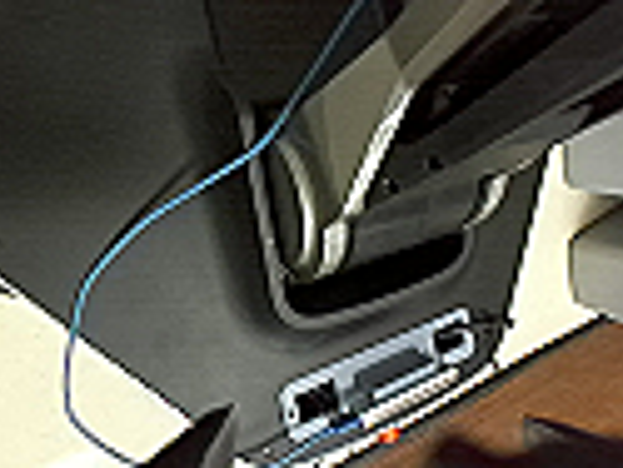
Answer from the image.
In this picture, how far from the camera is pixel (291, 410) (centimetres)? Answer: 39.0 cm
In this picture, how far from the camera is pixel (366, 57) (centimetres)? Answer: 24.9 cm
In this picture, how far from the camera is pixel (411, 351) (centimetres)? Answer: 44.4 cm
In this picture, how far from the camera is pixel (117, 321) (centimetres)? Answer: 32.3 cm
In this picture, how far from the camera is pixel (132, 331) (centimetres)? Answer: 32.8 cm
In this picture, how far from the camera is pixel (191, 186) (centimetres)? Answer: 32.2 cm
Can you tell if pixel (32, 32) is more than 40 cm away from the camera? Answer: no
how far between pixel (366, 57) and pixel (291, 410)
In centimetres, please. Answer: 29.1 cm
